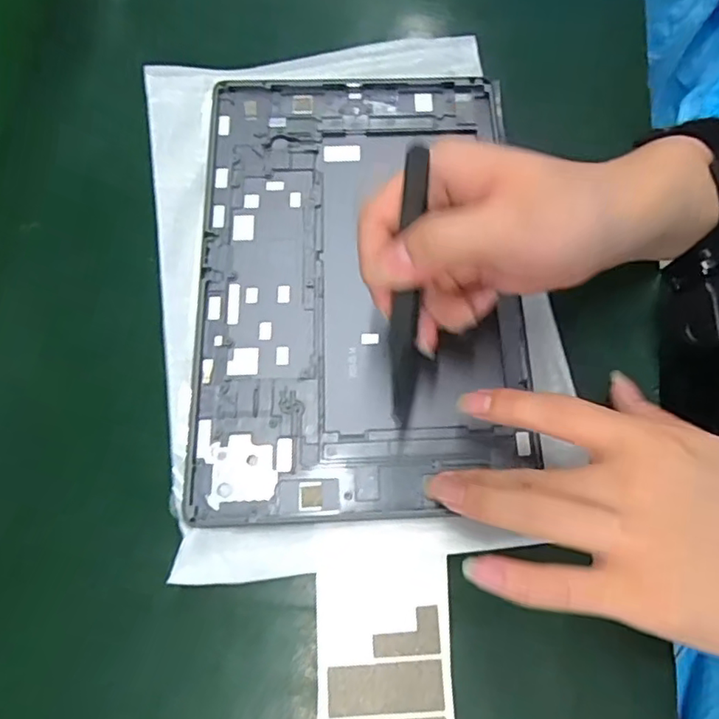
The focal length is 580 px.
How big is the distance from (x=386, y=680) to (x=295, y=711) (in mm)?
42

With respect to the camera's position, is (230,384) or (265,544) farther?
(230,384)

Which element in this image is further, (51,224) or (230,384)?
(51,224)

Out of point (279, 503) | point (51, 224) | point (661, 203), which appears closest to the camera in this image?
point (661, 203)

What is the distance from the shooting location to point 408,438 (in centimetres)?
28.2

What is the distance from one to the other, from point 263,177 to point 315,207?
3.6 centimetres

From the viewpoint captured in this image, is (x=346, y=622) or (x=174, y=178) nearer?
(x=346, y=622)

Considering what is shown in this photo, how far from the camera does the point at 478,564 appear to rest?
22.4 centimetres

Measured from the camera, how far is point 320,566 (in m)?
0.258

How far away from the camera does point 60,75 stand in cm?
36.1

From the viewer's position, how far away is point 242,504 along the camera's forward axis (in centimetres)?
27.3

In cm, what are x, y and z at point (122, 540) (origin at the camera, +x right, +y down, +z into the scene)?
(-11.0, 8.4, 27.5)

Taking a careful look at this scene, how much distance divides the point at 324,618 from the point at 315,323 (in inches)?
5.56

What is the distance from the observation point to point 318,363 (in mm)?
296

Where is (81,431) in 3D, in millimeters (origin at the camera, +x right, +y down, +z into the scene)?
(-137, 35, 295)

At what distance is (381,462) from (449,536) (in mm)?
47

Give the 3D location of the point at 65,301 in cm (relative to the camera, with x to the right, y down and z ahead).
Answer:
(-15.4, -3.0, 31.4)

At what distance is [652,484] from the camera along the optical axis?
8.37 inches

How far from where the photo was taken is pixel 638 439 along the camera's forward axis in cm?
22.4

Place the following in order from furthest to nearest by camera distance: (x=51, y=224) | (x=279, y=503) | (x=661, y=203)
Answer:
(x=51, y=224)
(x=279, y=503)
(x=661, y=203)

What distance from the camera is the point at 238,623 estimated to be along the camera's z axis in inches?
10.34

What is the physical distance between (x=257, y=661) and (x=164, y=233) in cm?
22.1

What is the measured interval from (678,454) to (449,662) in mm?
131
